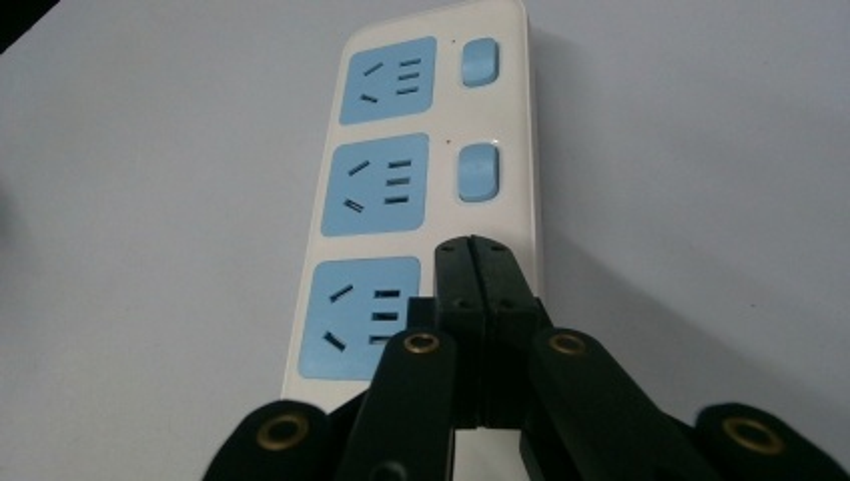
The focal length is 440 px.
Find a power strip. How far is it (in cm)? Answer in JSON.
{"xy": [381, 185], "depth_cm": 13.6}
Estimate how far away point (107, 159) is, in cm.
24.7
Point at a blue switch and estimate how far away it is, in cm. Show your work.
Location: (478, 171)
Edges: (458, 172), (498, 172)
Apparent span = 498 - 458 = 40 px
Actual span ≈ 1.2 cm
Distance = focal length * actual span / apparent span = 440 * 1.2 / 40 = 13.2 cm
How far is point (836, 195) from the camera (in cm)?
12.0
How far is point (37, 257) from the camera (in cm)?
23.3
